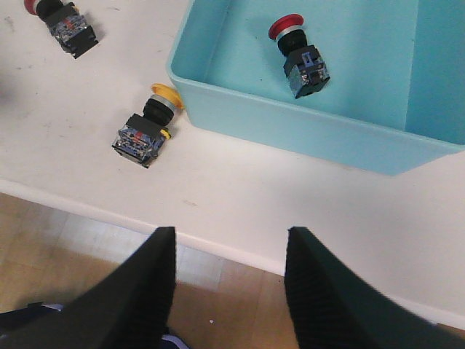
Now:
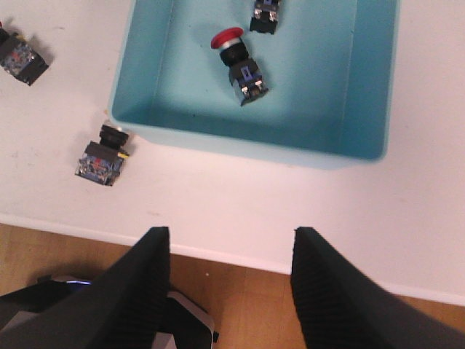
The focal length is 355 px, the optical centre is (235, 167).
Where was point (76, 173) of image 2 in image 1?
[113, 145]
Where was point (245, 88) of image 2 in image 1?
[305, 75]
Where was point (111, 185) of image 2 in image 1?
[147, 167]
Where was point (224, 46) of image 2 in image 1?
[283, 32]
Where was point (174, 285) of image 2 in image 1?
[173, 327]
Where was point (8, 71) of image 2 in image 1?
[58, 36]
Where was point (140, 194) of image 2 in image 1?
[176, 180]
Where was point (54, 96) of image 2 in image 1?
[99, 72]
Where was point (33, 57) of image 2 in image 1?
[85, 27]
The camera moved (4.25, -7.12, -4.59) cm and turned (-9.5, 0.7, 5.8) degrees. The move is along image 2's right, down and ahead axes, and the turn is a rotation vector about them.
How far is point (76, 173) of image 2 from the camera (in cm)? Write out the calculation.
Match in image 1: (113, 145)
Lens distortion: small
Without the rotation = (113, 145) rotated by (9.5, -0.7, -5.8) degrees = (101, 98)
Disparity in y = 98 − 173 = -75 px
Pixels from centre = 98 − 167 = -69 px
Depth = (focal length × move down − pixels from centre × move ahead) ÷ disparity = (355 × (-7.12) − (-69) × (-4.59)) ÷ (-75) = (-2527.6 − 316.71) ÷ (-75) = -2844.31 ÷ (-75) = 37.9 cm
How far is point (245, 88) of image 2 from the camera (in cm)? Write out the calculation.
Match in image 1: (305, 75)
Lens distortion: small
Without the rotation = (305, 75) rotated by (9.5, -0.7, -5.8) degrees = (291, 2)
Disparity in y = 2 − 88 = -86 px
Pixels from centre = 2 − 167 = -165 px
Depth = (focal length × move down − pixels from centre × move ahead) ÷ disparity = (355 × (-7.12) − (-165) × (-4.59)) ÷ (-86) = (-2527.6 − 757.35) ÷ (-86) = -3284.95 ÷ (-86) = 38.2 cm
